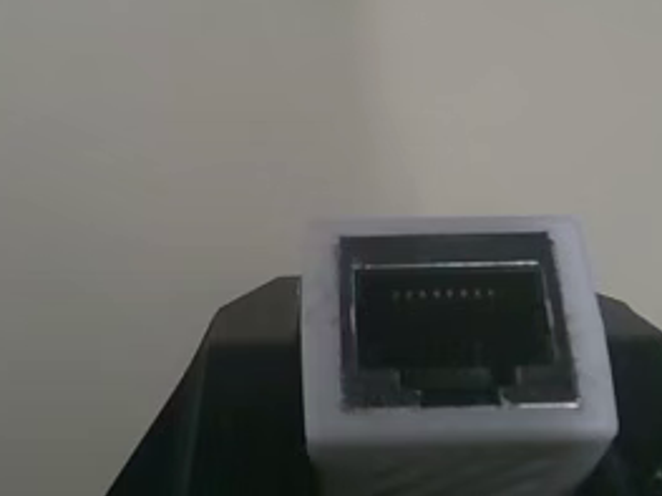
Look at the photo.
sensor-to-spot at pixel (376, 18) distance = 12.7 cm
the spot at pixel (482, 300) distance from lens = 7.0 cm
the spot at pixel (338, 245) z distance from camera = 7.3 cm
